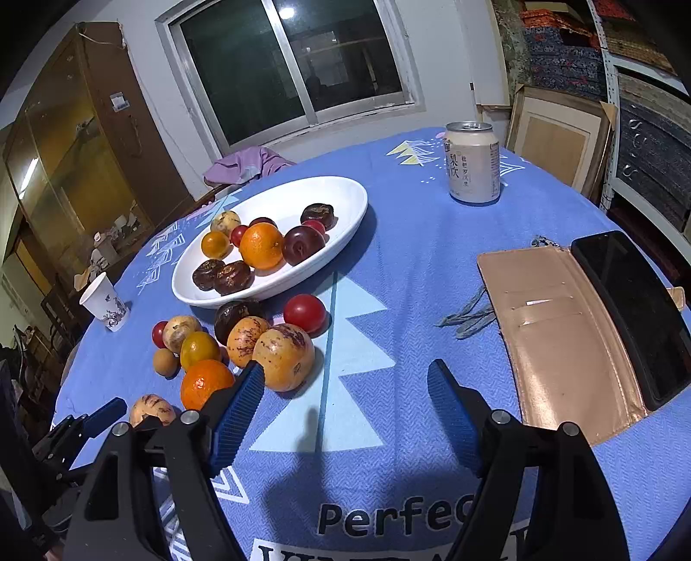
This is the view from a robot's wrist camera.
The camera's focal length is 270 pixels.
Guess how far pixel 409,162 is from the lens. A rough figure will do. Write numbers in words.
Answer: three hundred ninety-eight millimetres
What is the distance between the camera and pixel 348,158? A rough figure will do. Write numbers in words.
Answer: four hundred eighty-nine millimetres
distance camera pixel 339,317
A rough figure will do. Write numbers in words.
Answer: two hundred nine millimetres
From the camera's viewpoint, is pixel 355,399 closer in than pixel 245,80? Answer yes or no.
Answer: yes
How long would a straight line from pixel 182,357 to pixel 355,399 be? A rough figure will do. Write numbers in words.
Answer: one hundred forty-three millimetres
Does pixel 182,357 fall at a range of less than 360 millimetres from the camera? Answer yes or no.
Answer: yes
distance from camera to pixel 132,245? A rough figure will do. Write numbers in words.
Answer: nine hundred forty-eight millimetres
